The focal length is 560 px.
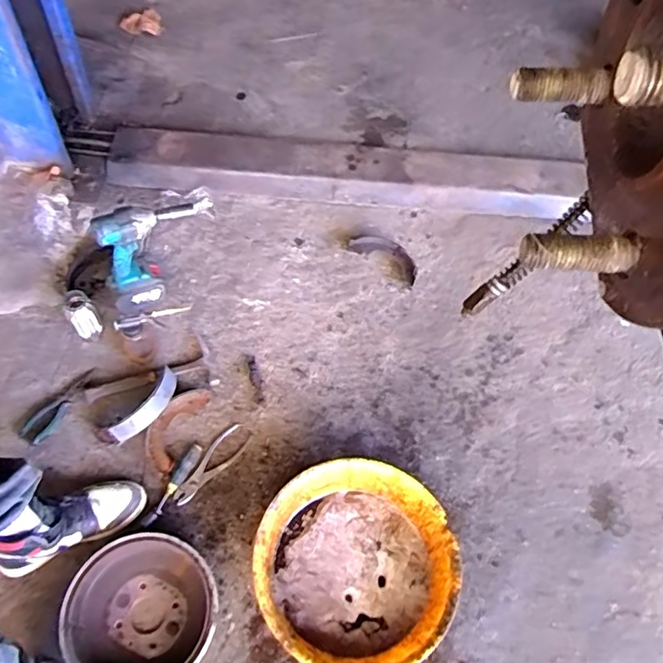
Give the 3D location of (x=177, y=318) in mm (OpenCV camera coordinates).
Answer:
(-363, -29, 1315)

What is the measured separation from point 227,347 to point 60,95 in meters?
0.897

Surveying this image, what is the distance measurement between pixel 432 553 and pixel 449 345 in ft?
1.663

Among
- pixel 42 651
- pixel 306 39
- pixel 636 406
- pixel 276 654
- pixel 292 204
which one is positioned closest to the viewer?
pixel 42 651

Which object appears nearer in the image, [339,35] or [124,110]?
[124,110]

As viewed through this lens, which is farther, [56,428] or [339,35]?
[339,35]

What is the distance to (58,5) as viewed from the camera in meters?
1.347

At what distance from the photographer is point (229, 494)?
1109mm

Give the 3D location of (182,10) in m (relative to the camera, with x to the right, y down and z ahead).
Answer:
(-0.543, -1.164, 2.071)

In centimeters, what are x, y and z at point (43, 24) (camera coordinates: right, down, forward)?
(-70.8, -75.5, 139.7)

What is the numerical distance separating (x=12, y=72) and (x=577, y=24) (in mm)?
1978

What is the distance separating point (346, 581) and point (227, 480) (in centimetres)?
30.8

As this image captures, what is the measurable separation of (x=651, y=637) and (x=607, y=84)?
1.156 m

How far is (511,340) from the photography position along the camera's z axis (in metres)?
1.377

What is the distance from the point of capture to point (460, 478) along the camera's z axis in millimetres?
1169

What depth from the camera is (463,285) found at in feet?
4.769

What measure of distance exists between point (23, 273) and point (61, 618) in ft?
2.548

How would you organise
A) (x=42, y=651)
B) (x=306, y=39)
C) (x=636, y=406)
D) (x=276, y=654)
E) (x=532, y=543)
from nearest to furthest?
(x=42, y=651)
(x=276, y=654)
(x=532, y=543)
(x=636, y=406)
(x=306, y=39)

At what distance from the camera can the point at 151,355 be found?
1.248 meters

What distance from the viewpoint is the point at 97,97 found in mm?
1604

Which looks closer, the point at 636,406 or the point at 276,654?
the point at 276,654

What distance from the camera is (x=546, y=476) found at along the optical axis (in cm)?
119.0

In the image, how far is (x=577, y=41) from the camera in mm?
2124
